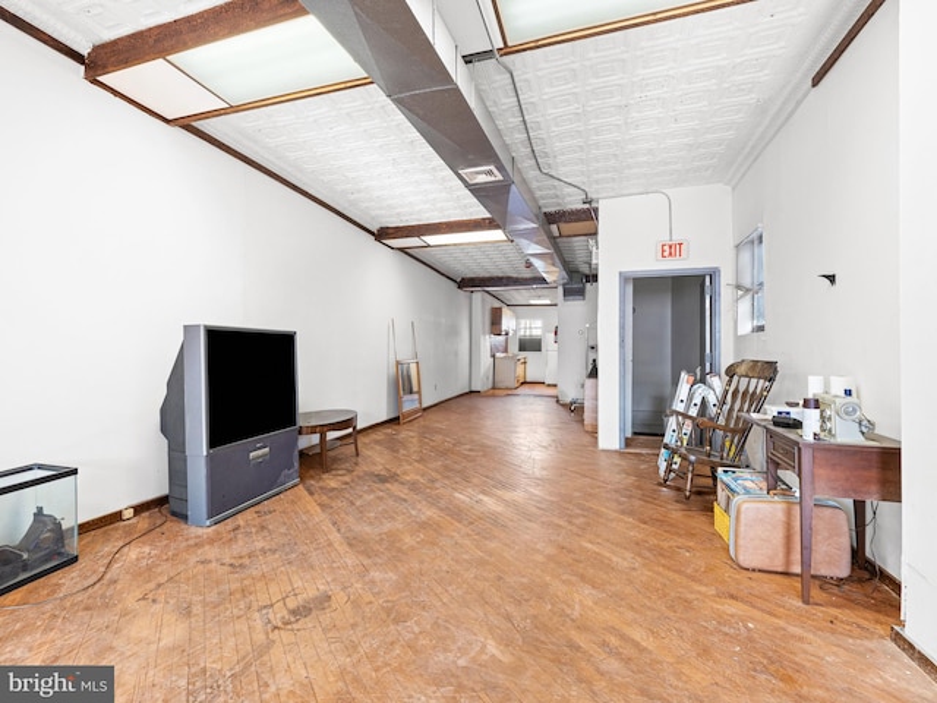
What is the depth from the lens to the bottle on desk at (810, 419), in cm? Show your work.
Edge pixels: (811, 397), (811, 440)
Physical size across the view ≈ 21.7 cm
Apparent size = 440 - 397 = 43 px
Focal length ≈ 430 px
Distance from the camera = focal length * physical size / apparent size = 430 * 21.7 / 43 = 217.0 cm
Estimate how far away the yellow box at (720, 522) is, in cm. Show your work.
Edge pixels: (715, 501), (726, 544)
Physical size across the view ≈ 29.6 cm
Apparent size = sqrt((726 - 715)^2 + (544 - 501)^2) = 44 px
Distance from the camera = focal length * physical size / apparent size = 430 * 29.6 / 44 = 289.3 cm
